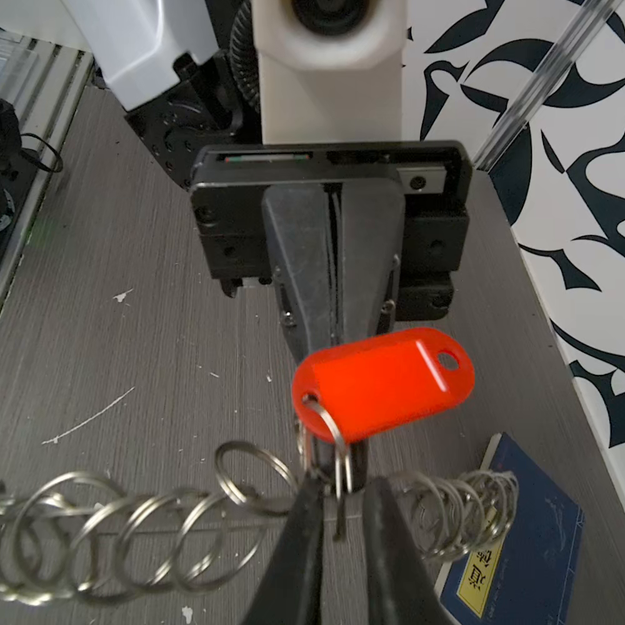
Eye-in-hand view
| the blue book at pixel (x=510, y=585) to the yellow label at pixel (x=469, y=585) straight line (centimeters) | 4.9 |
| the yellow label at pixel (x=469, y=585) depth (centimeters) | 40.0 |
| the tag length estimate (centimeters) | 4.5 |
